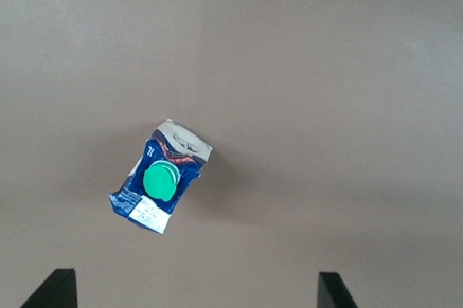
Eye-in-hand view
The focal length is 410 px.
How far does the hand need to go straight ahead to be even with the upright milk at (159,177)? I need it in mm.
213 millimetres

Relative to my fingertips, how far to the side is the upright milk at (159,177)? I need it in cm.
left by 5.0 centimetres

